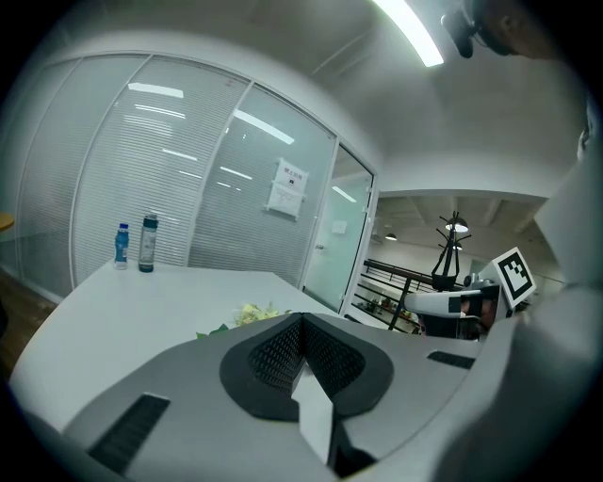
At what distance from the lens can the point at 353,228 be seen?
7.030 ft

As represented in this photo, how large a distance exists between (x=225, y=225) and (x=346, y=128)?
6.267ft

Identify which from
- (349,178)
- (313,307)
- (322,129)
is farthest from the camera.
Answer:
(349,178)

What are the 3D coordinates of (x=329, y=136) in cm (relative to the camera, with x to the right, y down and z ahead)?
(33.6, -125.4, 144.5)

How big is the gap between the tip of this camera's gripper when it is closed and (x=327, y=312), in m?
0.60

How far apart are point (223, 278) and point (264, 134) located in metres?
1.22

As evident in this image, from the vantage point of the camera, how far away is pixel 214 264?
1.02 metres

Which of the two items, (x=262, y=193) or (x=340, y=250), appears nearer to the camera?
(x=262, y=193)

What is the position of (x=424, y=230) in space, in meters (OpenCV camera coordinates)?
(4.429, -0.439, 4.158)

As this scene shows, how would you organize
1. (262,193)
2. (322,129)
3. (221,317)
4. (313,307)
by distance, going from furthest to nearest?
1. (322,129)
2. (262,193)
3. (313,307)
4. (221,317)

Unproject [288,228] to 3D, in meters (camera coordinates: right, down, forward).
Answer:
(-0.117, -0.135, 1.348)

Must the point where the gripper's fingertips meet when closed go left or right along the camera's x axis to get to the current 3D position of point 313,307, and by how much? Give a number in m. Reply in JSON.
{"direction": "right", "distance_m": 0.052}

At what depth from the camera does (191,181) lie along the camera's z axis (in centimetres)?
83.8

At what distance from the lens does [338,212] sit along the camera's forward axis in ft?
7.73

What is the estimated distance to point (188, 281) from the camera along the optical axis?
0.54 metres

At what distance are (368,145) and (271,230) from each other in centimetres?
200.3

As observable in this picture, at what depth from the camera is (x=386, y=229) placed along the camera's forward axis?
5127 mm

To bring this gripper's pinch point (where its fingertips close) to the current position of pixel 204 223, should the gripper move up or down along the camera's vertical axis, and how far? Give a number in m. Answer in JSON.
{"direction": "up", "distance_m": 0.195}

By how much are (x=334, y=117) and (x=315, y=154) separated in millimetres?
701

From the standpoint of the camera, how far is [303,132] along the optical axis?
49.73 inches

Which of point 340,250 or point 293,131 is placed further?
point 340,250

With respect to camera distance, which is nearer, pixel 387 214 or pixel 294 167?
pixel 294 167

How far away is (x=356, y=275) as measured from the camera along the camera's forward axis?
6.699 ft

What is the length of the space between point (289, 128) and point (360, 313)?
275.6 centimetres

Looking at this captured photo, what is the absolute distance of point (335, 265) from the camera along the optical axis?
226.5cm

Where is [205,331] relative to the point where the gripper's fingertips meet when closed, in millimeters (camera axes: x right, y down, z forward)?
(-267, 192, 198)

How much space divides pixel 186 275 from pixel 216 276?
0.520 feet
